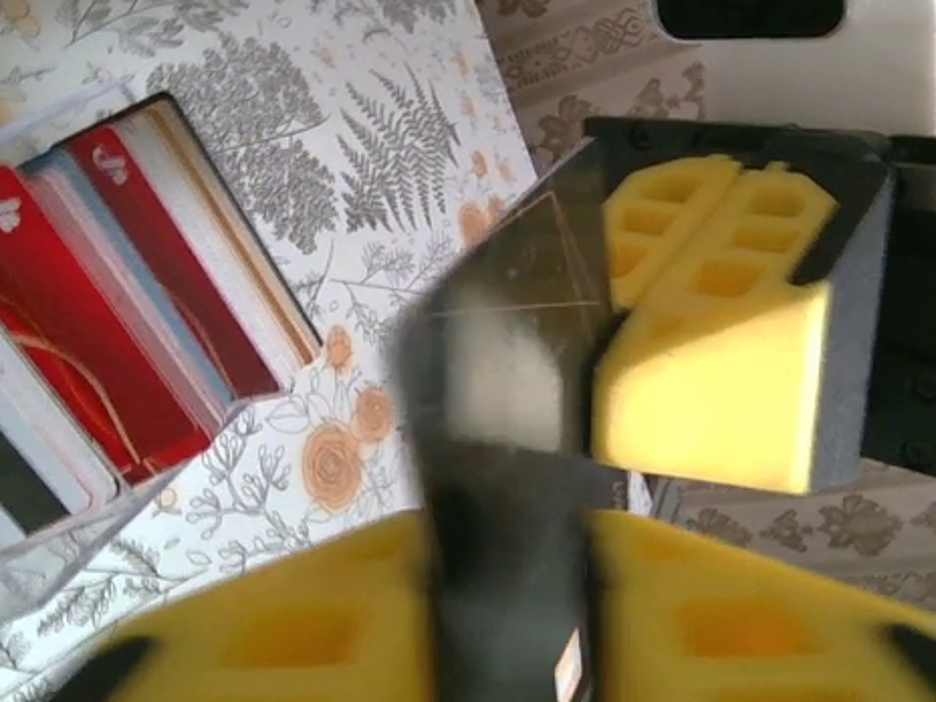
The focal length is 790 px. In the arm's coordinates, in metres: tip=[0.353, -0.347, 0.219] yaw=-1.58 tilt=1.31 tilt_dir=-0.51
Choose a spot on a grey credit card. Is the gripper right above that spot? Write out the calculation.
Grey credit card: pixel (507, 380)
Going straight down, the gripper lands at: (518, 545)
Gap right in the picture ≈ -0.014 m
Gap up in the picture ≈ 0.015 m
Picture right, in the arm's axes = (cos(yaw), sin(yaw)) = (cos(-1.58), sin(-1.58)) = (-0.009, -1.000)
Picture up, in the arm's axes = (-sin(yaw), cos(yaw)) = (1.000, -0.009)
Move = gap right · picture right + gap up · picture up = -0.014 · (-0.009, -1.000) + 0.015 · (1.000, -0.009) = (0.015, 0.014) m
Goal = tip + move = (0.353, -0.347) + (0.015, 0.014) = (0.368, -0.333) m
Distance to move = √(0.015² + 0.014²) = 0.021 m
Lined up (within 0.02 m)? 0.021 ≥ 0.02, so no
